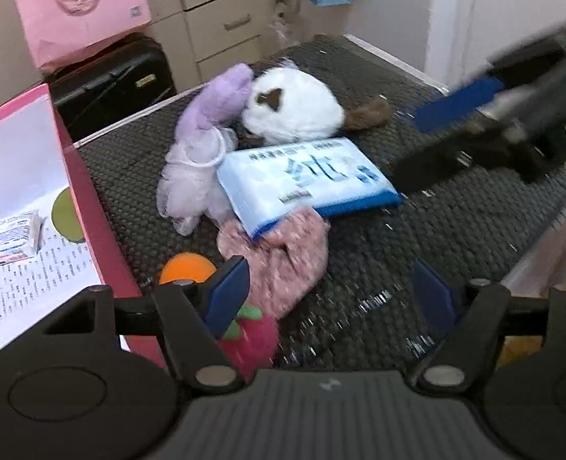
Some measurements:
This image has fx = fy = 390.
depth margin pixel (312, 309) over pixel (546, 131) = 15.5 centimeters
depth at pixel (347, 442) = 4.9 centimeters
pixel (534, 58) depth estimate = 15.3 centimeters
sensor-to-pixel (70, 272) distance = 28.7 centimeters
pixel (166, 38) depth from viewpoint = 102.2 centimeters
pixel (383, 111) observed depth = 34.8 centimeters
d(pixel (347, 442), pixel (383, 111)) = 34.2 centimeters
